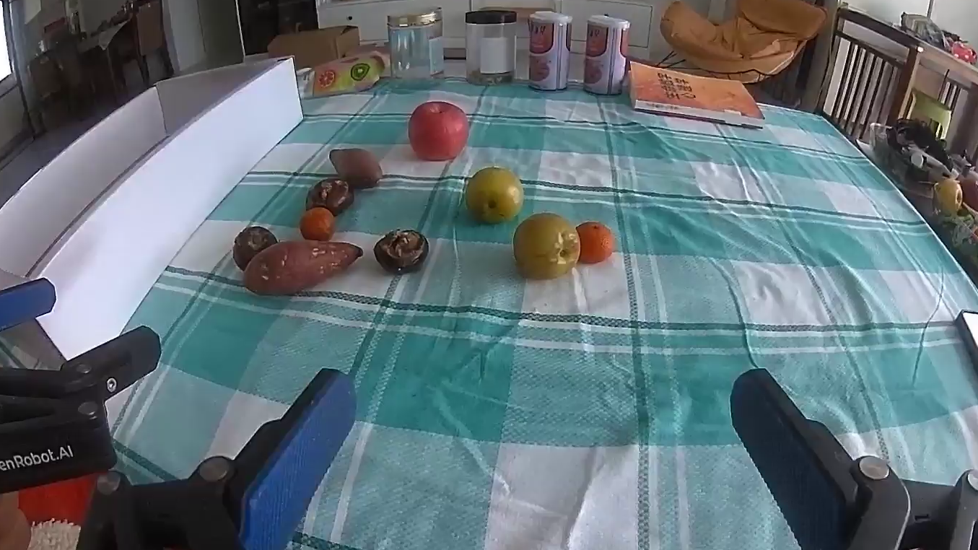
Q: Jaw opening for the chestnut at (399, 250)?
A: Just about 0.041m.
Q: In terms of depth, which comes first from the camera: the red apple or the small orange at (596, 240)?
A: The nearer one is the small orange.
